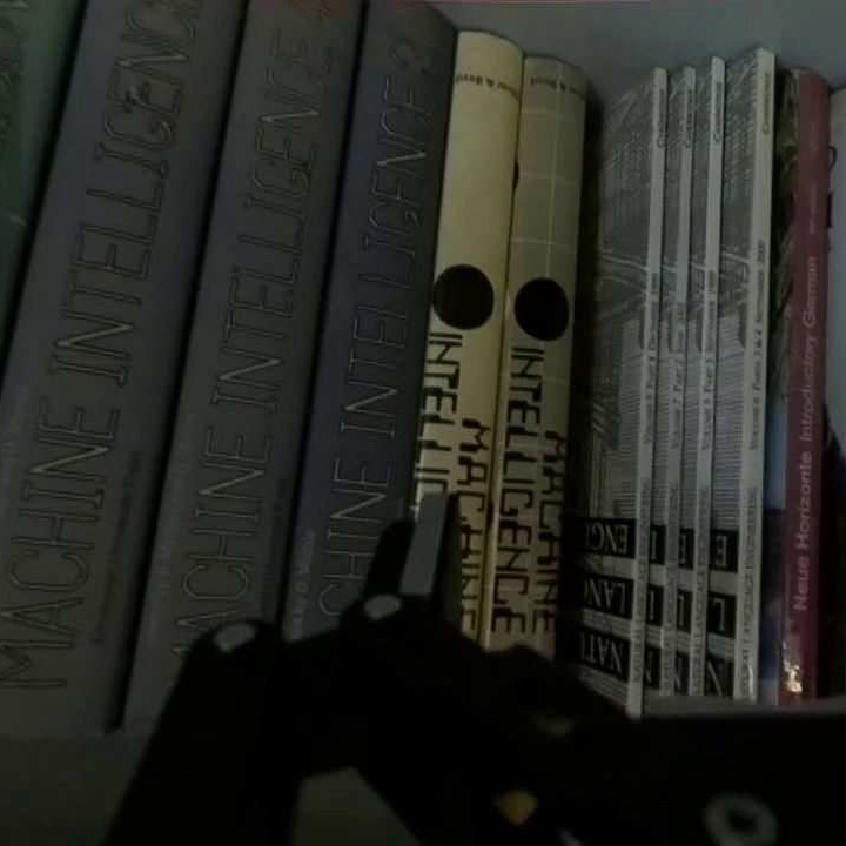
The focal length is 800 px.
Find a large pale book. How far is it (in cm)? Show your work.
Location: (523, 550)
Endpoints: (501, 354), (570, 359)
Size in pixels = √((570 - 501)² + (359 - 354)²) = 69 px
Physical size ≈ 2.6 cm
Distance from the camera = focal length · physical size / size in pixels = 800 · 2.6 / 69 = 30.1 cm
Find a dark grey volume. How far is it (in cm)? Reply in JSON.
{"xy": [64, 512], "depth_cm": 22.2}
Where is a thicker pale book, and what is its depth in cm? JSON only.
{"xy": [602, 636], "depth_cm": 28.8}
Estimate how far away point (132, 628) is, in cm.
23.3
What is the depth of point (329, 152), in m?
0.27
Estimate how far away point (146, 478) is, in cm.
23.5
